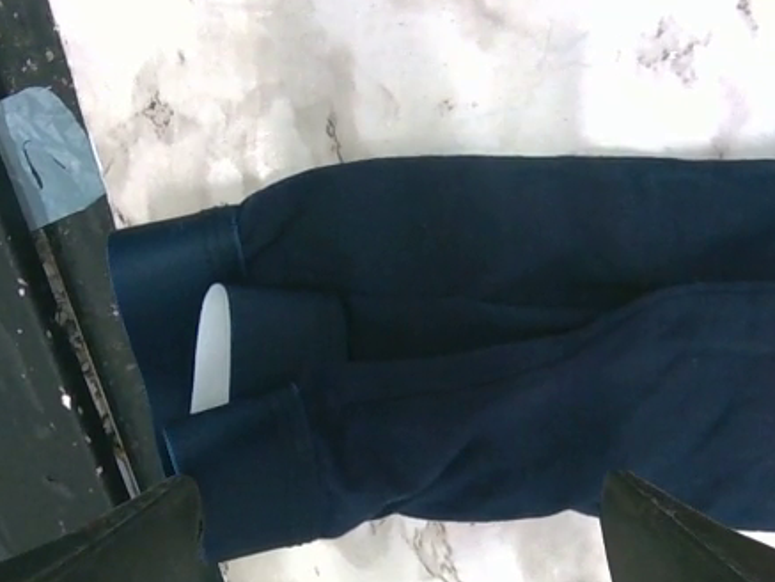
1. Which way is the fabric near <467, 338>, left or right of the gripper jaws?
Right
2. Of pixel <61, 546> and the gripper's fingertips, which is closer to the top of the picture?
The gripper's fingertips
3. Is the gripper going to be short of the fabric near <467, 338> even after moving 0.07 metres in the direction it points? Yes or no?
No
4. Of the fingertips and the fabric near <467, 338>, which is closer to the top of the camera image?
The fabric near <467, 338>
